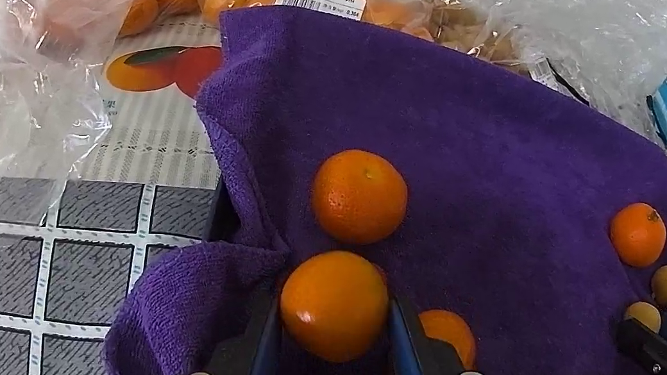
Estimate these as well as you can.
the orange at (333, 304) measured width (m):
0.03
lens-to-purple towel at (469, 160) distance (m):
0.22
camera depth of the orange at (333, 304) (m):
0.10
